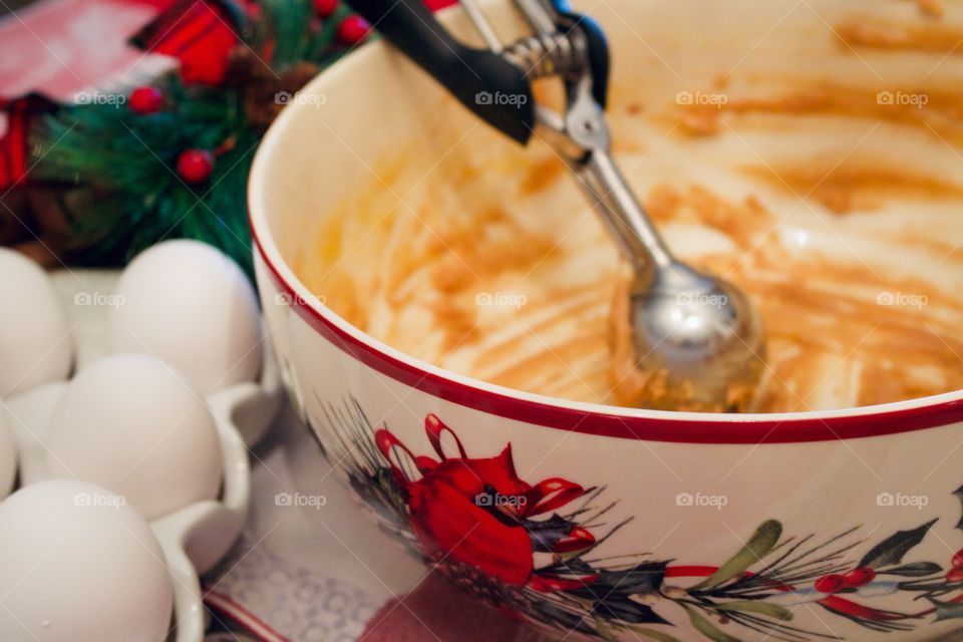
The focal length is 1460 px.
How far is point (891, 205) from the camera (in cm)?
54.2
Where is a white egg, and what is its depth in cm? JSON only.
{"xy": [137, 434], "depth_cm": 40.6}
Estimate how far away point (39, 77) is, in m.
0.60
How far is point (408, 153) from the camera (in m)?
0.51
